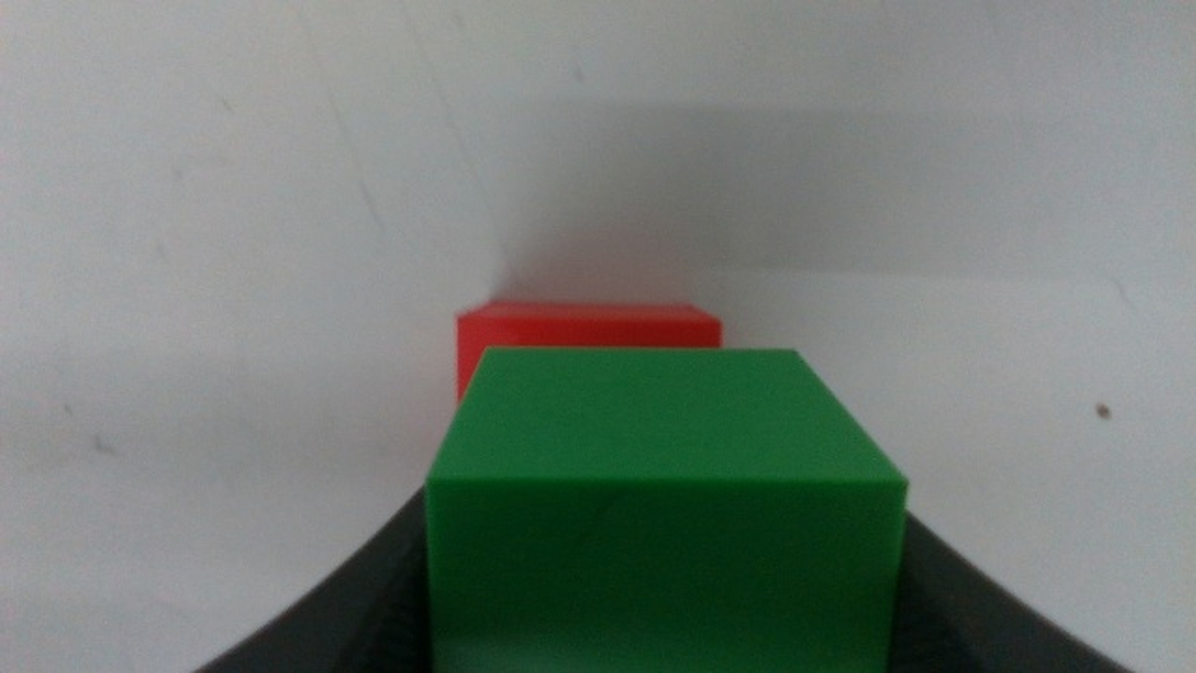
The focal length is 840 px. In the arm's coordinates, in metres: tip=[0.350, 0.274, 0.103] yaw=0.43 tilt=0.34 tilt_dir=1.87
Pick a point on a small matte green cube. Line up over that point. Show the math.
Small matte green cube: pixel (666, 492)
Going straight down, the gripper lands at: (637, 568)
Gap right in the image: about 0.001 m
Gap up in the image: about 0.015 m
Image right, in the arm's axes = (cos(yaw), sin(yaw)) = (cos(0.43), sin(0.43)) = (0.909, 0.417)
Image up, in the arm's axes = (-sin(yaw), cos(yaw)) = (-0.417, 0.909)
Move = gap right * image right + gap up * image up = 0.001 * (0.909, 0.417) + 0.015 * (-0.417, 0.909) = (-0.005, 0.014) m
New position = tip + move = (0.350, 0.274) + (-0.005, 0.014) = (0.345, 0.288) m
Distance to move = sqrt((-0.005)^2 + 0.014^2) = 0.015 m
Lined up to begin with (within 0.02 m)? 0.015 < 0.02, so yes
